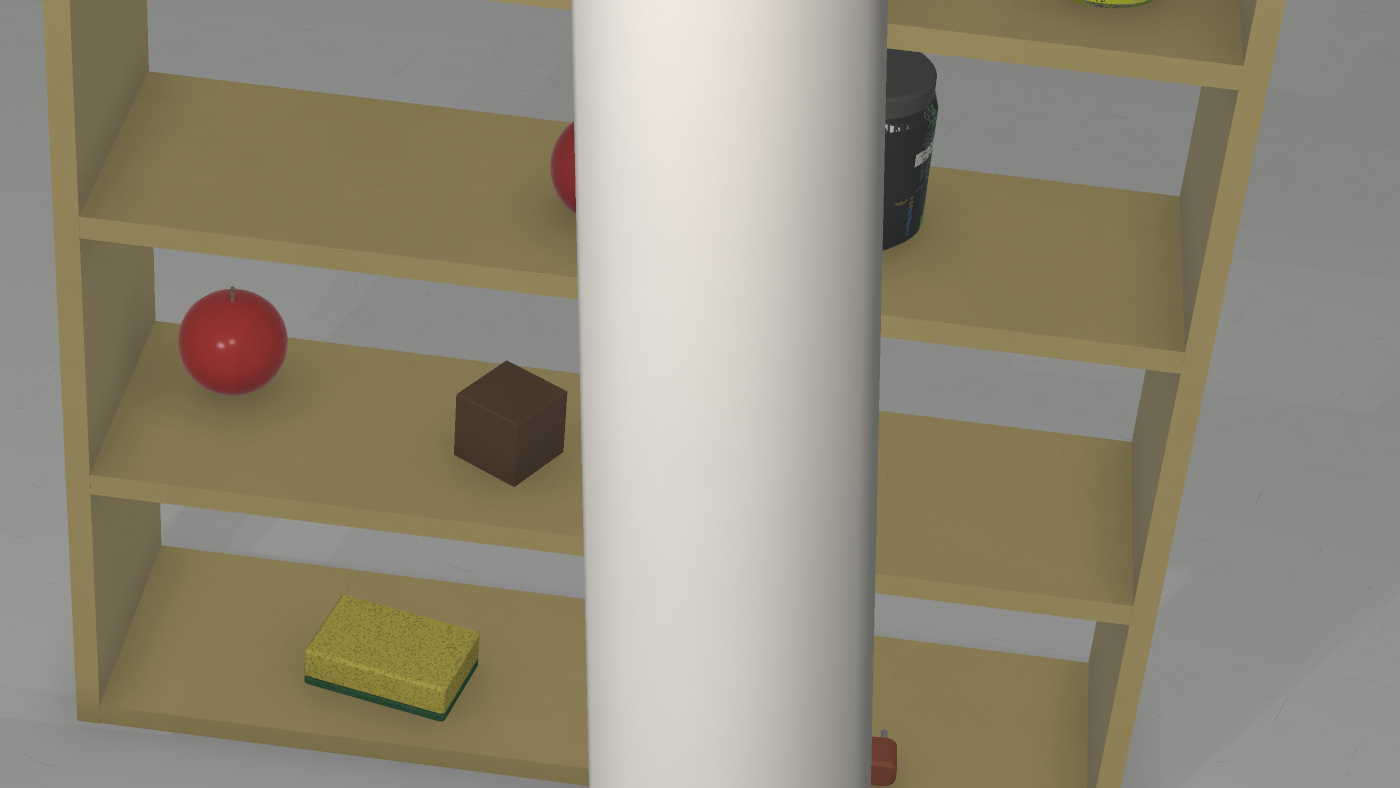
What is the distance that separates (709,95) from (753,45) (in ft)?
0.04

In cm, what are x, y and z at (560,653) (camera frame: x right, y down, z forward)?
(-9.4, 17.4, 217.2)

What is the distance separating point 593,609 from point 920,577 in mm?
1270

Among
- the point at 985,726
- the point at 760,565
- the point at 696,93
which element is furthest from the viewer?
the point at 985,726

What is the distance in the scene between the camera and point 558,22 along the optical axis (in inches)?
113.59

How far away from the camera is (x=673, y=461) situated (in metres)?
0.67

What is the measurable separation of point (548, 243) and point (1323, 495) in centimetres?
77.5

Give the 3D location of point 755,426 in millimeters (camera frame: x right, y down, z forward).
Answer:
(11, 7, 666)

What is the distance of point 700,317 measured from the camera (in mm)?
656

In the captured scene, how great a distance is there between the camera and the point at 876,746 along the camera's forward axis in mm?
2089

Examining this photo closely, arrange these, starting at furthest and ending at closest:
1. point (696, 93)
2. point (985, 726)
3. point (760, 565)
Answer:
point (985, 726) > point (760, 565) > point (696, 93)

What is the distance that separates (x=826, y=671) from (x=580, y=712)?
4.713 feet

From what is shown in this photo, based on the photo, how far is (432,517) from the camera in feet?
6.48

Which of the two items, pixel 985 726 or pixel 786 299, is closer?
pixel 786 299

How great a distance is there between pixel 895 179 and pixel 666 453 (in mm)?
1214

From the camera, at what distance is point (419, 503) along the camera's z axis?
198.6 cm

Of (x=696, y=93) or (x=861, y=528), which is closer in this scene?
(x=696, y=93)

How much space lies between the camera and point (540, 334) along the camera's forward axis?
249.5 cm

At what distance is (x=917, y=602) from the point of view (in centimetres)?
226.8

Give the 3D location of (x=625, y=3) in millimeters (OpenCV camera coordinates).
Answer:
(-15, -77, 634)

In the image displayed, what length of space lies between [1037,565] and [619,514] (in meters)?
1.32

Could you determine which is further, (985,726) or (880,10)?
(985,726)

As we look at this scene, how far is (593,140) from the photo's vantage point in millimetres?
656
